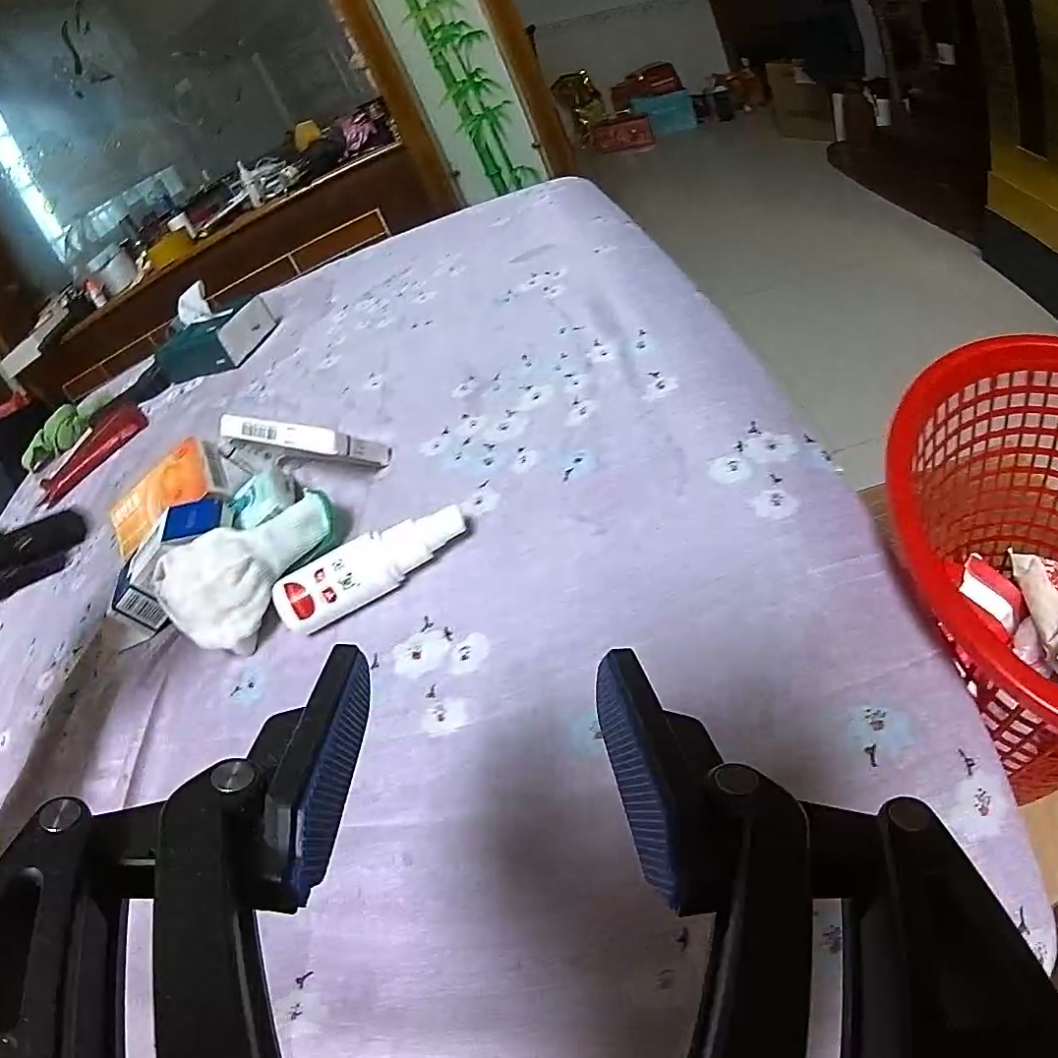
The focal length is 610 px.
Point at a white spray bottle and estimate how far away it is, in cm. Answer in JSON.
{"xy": [374, 567], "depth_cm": 27.5}
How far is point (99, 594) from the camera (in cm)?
40.5
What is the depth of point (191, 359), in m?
0.650
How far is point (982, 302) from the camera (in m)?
1.302
